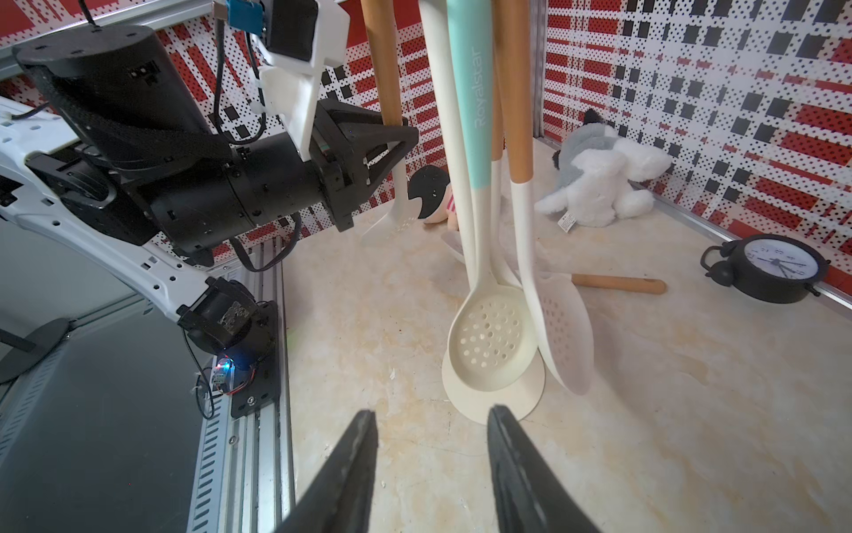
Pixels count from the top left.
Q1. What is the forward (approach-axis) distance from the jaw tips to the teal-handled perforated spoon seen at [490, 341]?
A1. 17.9 cm

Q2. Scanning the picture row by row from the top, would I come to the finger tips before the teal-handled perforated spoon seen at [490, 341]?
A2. no

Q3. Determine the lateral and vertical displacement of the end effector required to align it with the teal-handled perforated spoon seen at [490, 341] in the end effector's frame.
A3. right 6.2 cm and down 11.7 cm

